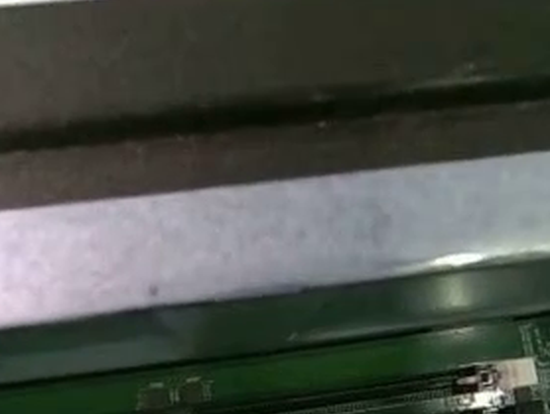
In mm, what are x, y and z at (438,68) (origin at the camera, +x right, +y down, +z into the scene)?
(10, -8, 47)

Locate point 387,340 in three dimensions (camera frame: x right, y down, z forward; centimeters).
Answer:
(2.8, 3.4, 19.5)

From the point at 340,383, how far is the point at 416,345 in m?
0.022

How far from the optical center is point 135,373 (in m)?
0.188

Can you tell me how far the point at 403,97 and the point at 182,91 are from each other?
0.013m

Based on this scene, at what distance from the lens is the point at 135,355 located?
180 mm

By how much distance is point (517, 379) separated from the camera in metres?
0.180

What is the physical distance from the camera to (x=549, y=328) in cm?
20.2

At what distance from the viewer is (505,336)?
199mm

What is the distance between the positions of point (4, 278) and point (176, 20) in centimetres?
1.8

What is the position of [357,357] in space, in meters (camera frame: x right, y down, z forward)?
(0.021, 0.038, 0.194)

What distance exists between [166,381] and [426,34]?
0.507ft

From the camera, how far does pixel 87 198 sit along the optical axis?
4.5 cm

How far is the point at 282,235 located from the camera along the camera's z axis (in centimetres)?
4.5

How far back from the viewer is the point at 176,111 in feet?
0.149

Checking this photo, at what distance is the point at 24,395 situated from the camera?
0.185 m

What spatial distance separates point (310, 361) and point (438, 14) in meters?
0.153
